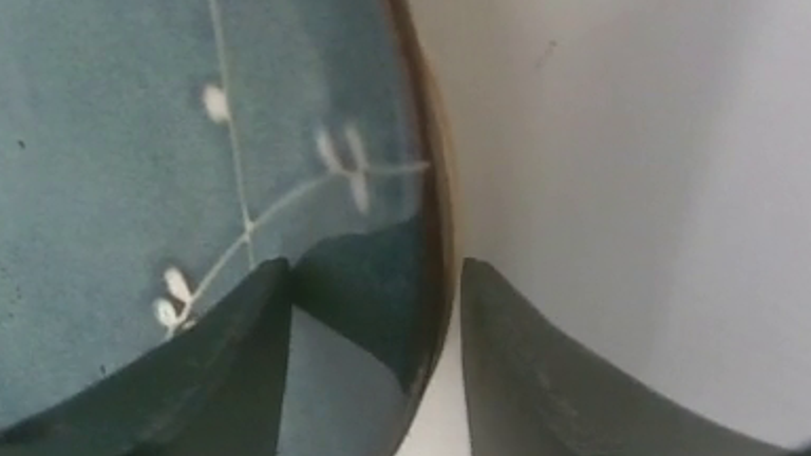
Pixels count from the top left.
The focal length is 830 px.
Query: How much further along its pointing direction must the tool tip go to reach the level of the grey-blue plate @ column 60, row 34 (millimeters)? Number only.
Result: 47
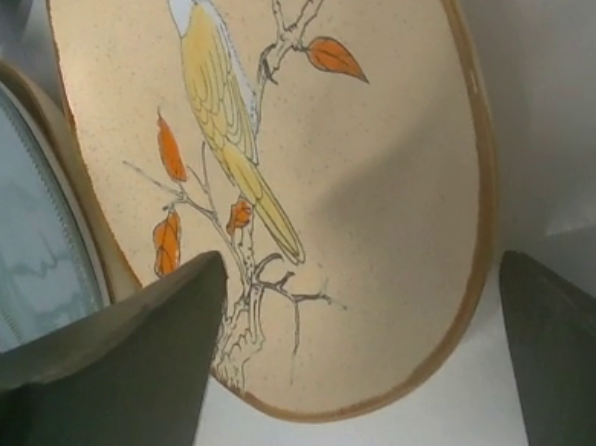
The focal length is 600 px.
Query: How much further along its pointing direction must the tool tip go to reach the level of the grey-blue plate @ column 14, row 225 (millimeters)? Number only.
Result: 123
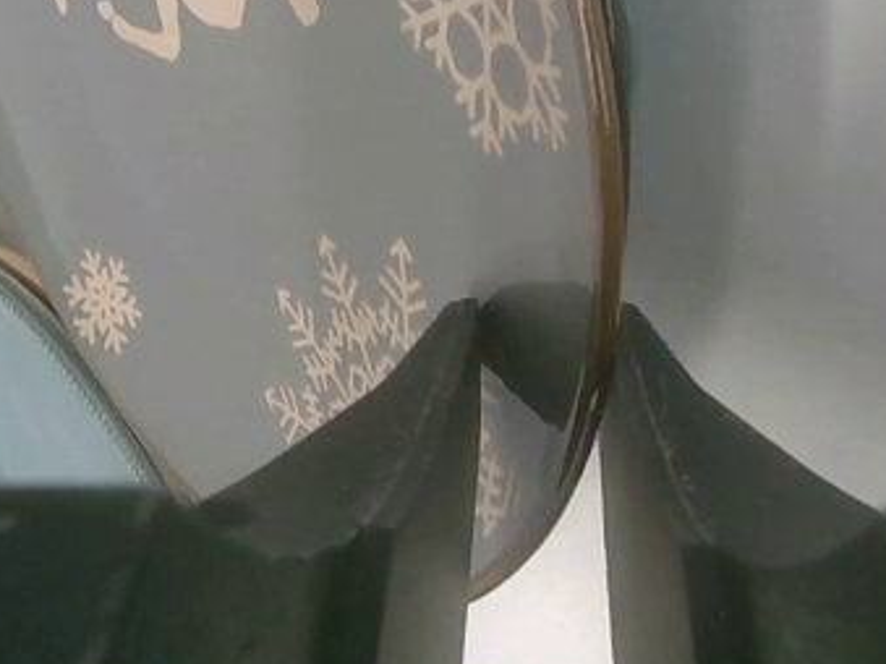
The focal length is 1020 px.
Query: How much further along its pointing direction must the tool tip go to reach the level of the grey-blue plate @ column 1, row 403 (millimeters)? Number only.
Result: 103
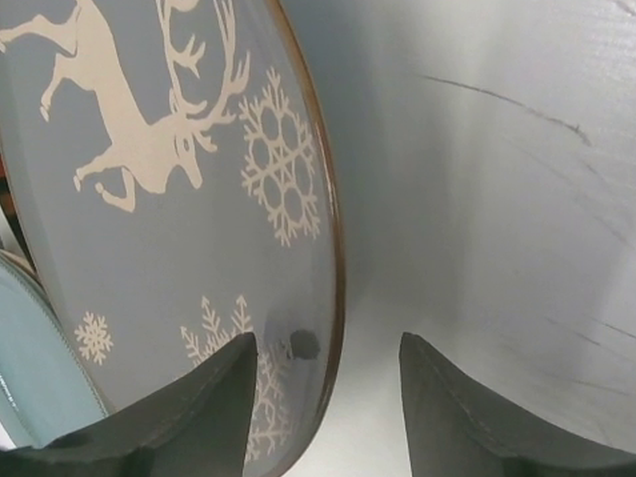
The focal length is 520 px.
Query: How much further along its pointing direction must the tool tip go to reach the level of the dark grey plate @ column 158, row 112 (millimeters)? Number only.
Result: 78
